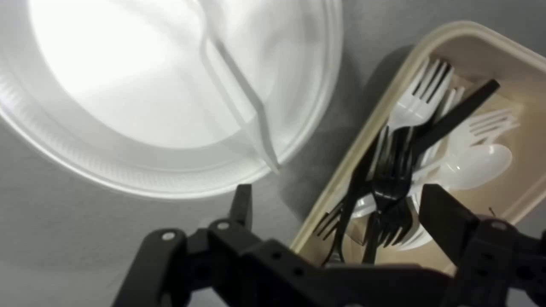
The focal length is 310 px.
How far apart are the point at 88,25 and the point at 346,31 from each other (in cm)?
16.4

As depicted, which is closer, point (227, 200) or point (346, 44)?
point (346, 44)

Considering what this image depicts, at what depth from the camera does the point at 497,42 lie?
0.542 ft

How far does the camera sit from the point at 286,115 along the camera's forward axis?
0.719ft

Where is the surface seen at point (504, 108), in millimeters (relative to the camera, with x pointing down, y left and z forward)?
(-35, -171, 233)

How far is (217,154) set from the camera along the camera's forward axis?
240mm

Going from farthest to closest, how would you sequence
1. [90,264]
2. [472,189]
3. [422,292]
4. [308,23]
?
[90,264] → [472,189] → [308,23] → [422,292]

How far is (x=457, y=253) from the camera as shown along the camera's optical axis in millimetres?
129

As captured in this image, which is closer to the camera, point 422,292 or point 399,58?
point 422,292

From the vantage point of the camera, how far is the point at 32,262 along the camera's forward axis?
1.027 feet

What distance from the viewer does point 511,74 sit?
0.643ft

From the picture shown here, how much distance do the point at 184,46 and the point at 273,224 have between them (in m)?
0.178

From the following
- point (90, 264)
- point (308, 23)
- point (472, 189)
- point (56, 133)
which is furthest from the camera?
point (90, 264)

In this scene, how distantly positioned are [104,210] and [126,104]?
0.114 meters

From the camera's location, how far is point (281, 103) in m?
0.221

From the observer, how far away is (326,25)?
191 millimetres

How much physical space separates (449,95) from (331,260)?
6.22 inches

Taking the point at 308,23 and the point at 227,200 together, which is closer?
the point at 308,23

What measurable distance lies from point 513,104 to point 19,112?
343 millimetres

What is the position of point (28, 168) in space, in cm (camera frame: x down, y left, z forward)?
(1.1, 19.8, 25.1)

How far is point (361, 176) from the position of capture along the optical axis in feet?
0.806

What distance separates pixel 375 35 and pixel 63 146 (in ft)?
0.751

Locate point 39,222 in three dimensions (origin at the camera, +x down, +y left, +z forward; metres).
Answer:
(0.061, 0.214, 0.284)
